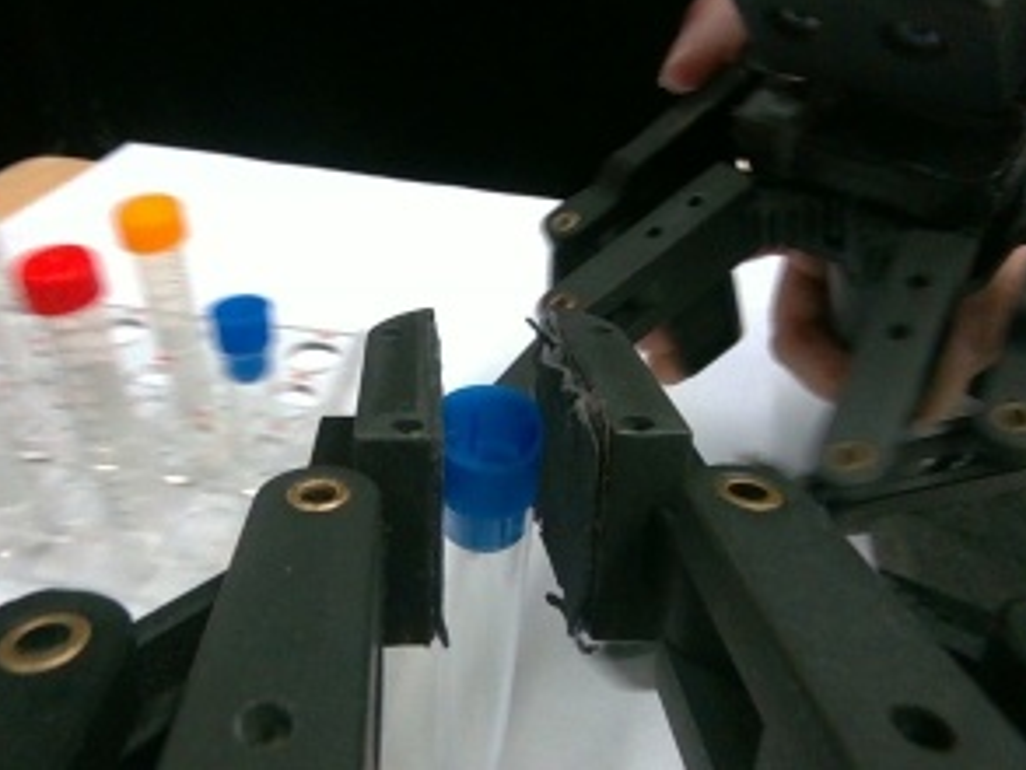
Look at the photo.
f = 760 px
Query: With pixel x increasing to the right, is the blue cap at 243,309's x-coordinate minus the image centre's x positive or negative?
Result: negative
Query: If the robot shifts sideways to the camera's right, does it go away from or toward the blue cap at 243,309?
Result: away from
